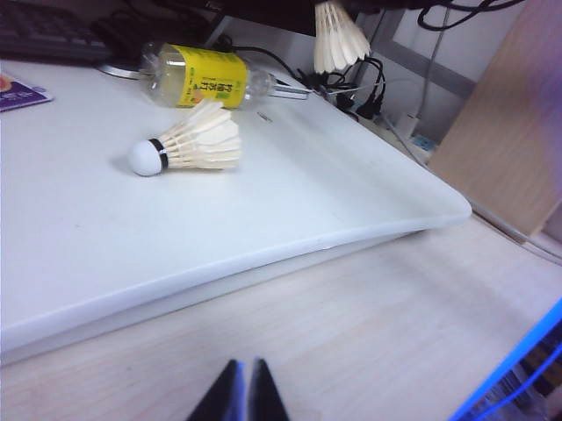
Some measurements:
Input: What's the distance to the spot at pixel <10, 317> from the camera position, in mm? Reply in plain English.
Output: The spot at pixel <10, 317> lies at roughly 188 millimeters from the camera.
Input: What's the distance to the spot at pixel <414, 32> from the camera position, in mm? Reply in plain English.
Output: The spot at pixel <414, 32> lies at roughly 850 millimeters from the camera.
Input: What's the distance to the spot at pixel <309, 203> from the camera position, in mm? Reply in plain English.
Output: The spot at pixel <309, 203> lies at roughly 380 millimeters from the camera.
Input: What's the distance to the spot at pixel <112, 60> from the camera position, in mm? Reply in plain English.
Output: The spot at pixel <112, 60> lies at roughly 458 millimeters from the camera.
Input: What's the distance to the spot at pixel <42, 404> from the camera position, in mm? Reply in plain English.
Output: The spot at pixel <42, 404> lies at roughly 214 millimeters from the camera.
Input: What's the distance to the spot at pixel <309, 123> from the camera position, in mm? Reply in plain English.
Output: The spot at pixel <309, 123> lies at roughly 570 millimeters from the camera.
